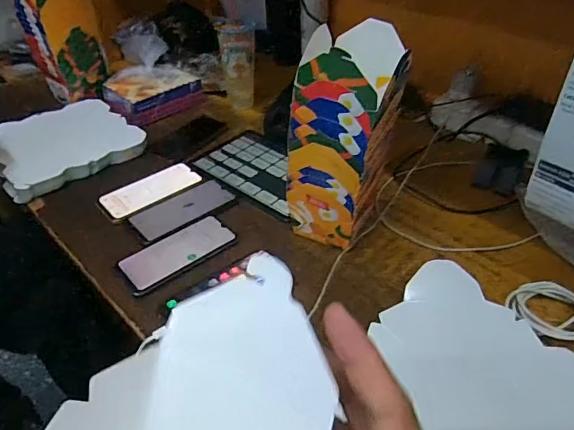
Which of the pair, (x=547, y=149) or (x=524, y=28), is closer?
(x=547, y=149)

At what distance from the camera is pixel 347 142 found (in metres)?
0.522

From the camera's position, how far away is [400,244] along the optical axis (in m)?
0.656

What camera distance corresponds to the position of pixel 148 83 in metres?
0.941

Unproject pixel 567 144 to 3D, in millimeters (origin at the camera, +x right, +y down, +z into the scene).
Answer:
(278, -70, 446)

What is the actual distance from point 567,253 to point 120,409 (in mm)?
625

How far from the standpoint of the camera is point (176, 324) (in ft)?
0.771

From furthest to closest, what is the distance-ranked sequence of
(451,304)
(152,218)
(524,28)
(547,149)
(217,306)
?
(524,28), (152,218), (451,304), (547,149), (217,306)

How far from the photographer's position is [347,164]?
0.540m

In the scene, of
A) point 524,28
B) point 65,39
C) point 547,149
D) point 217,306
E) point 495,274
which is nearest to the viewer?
point 217,306

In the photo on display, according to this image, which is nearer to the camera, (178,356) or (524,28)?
(178,356)

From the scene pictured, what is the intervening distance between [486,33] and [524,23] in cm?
8.1

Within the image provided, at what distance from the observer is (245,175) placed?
0.784m

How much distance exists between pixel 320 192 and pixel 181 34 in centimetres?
79.8

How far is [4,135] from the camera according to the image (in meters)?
0.820

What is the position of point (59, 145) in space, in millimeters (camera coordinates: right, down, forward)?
(-404, -123, 802)

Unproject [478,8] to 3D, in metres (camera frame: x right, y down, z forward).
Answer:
(0.366, -0.394, 0.864)

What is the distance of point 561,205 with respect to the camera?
484mm

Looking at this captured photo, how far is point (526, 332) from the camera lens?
0.524 metres

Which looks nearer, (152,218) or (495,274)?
(495,274)

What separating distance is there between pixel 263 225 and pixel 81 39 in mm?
568

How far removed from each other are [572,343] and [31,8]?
1.009 meters

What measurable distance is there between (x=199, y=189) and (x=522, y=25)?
0.628 meters
